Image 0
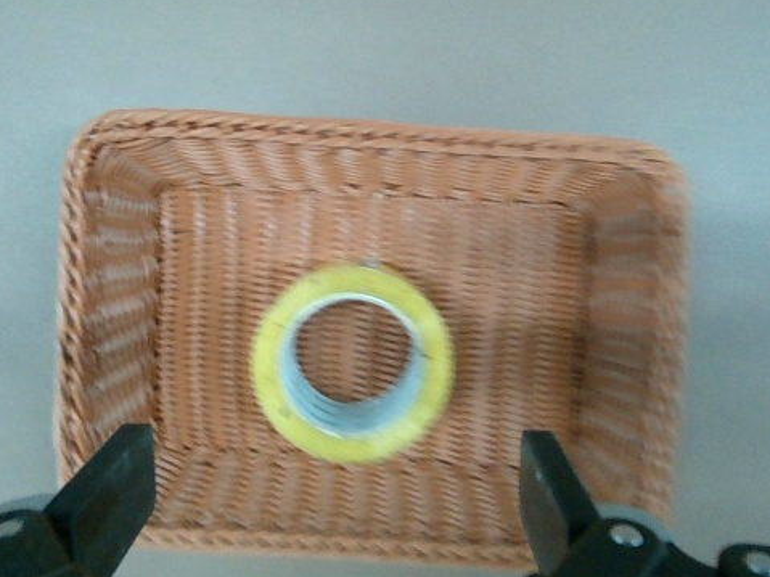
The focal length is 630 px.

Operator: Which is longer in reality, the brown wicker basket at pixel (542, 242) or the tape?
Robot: The brown wicker basket
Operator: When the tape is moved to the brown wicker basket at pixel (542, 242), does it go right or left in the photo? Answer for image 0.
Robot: Right
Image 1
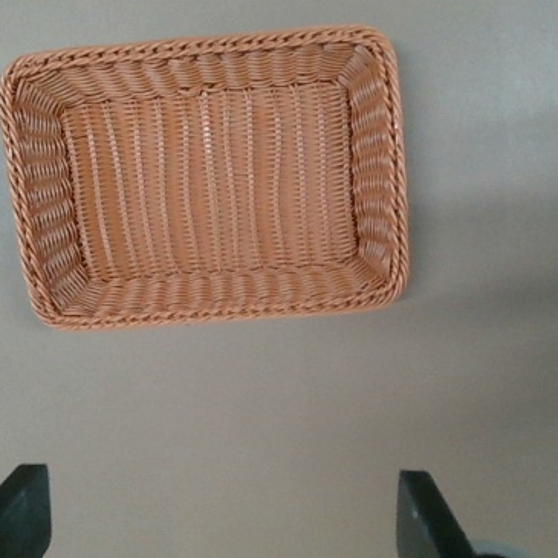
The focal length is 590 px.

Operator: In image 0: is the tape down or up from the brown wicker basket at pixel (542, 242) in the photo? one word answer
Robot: Down
